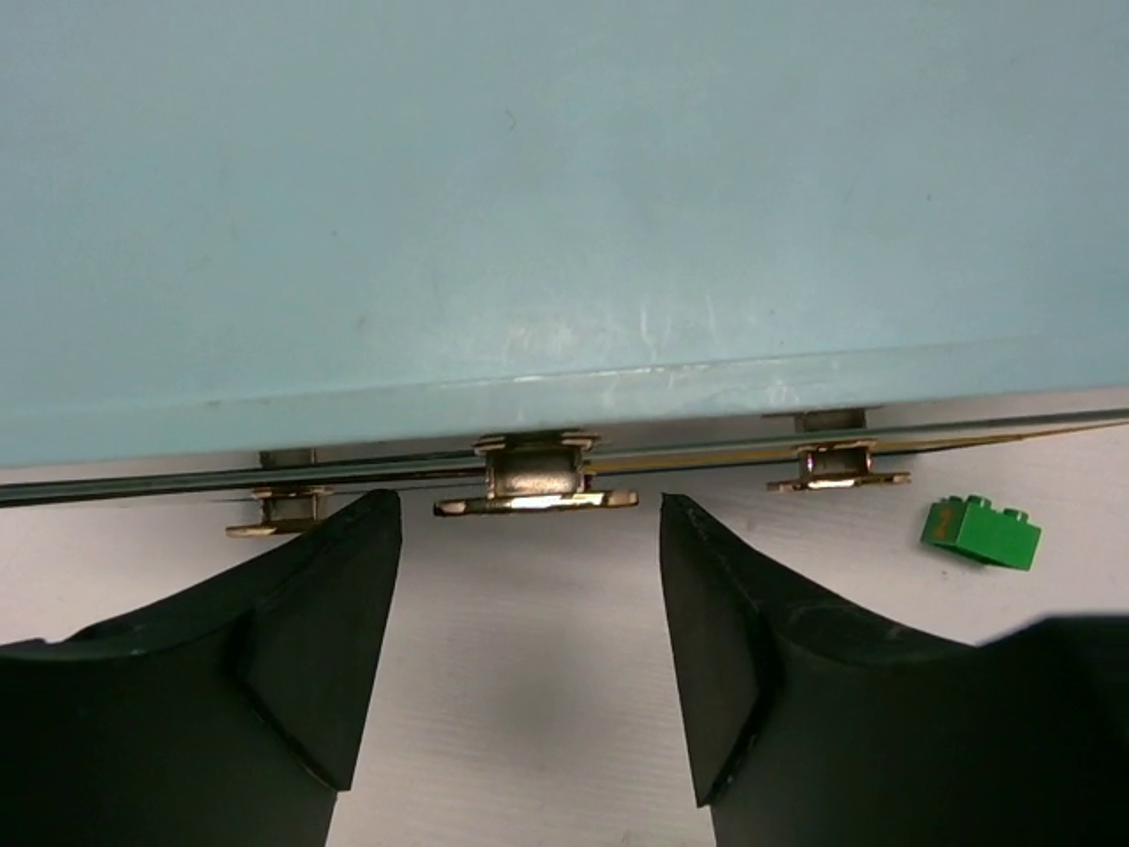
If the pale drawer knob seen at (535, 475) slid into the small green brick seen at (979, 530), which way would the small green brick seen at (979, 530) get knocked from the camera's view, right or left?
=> right
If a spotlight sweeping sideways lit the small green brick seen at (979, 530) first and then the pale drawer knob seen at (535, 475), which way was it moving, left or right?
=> left
